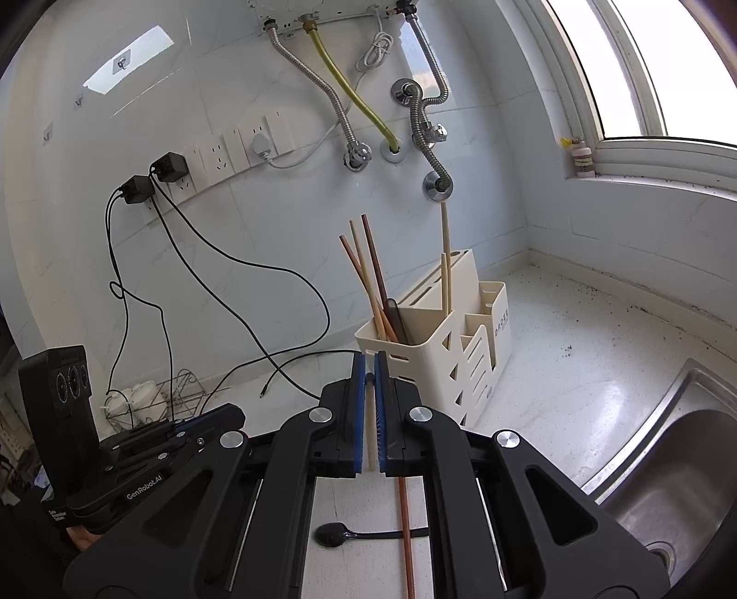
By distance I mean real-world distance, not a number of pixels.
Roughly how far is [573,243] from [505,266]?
18.4cm

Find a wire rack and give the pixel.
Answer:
[160, 399]

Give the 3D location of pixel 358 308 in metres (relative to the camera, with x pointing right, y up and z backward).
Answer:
(-0.018, -0.032, -0.575)

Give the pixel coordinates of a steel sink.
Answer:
(681, 460)

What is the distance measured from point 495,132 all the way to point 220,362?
0.797 m

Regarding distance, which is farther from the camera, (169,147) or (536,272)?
(536,272)

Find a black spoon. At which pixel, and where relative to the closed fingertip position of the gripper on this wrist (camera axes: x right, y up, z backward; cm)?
(349, 534), offset (-1.9, -21.0, -8.1)

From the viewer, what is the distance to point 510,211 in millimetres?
580

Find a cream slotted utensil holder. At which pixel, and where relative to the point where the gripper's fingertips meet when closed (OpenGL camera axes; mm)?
[438, 349], offset (56, -9, -89)

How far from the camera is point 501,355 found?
343 mm

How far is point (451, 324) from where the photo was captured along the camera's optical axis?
23.2 centimetres

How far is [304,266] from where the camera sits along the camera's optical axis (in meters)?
0.528

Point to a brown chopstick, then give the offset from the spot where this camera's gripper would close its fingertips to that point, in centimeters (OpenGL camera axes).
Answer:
(406, 529), offset (3.7, -19.2, -7.1)

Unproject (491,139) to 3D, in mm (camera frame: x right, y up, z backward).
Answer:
(276, 340, -516)

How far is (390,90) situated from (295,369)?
0.594 metres

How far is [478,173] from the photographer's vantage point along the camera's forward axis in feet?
1.766

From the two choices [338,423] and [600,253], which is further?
[600,253]

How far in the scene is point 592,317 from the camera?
0.369 m

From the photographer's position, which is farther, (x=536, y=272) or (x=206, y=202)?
(x=536, y=272)

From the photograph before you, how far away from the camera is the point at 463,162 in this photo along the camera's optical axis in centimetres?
52.5

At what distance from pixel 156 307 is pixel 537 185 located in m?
0.871

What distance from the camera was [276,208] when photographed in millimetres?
484
